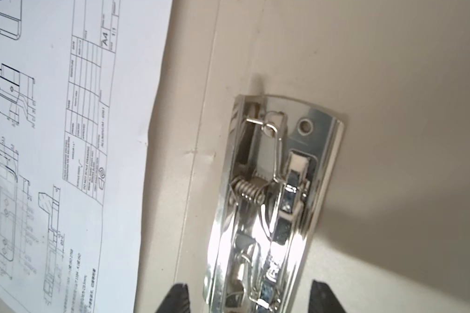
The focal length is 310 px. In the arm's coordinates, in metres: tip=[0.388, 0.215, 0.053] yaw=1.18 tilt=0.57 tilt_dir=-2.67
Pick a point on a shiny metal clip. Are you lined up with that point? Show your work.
Shiny metal clip: pixel (272, 224)
Spot straight below the gripper: (279, 251)
Offset right in the image ≈ -0.003 m
Offset up in the image ≈ 0.010 m
Image right, in the arm's axes = (cos(yaw), sin(yaw)) = (cos(1.18), sin(1.18)) = (0.381, 0.925)
Image up, in the arm's axes = (-sin(yaw), cos(yaw)) = (-0.925, 0.381)
Move = offset right × image right + offset up × image up = -0.003 × (0.381, 0.925) + 0.010 × (-0.925, 0.381) = (-0.010, 0.001) m
Goal = tip + move = (0.388, 0.215) + (-0.010, 0.001) = (0.378, 0.216) m
Length of the move = √((-0.010)² + 0.001²) = 0.010 m
Lined up (within 0.02 m)? 0.010 < 0.02, so yes
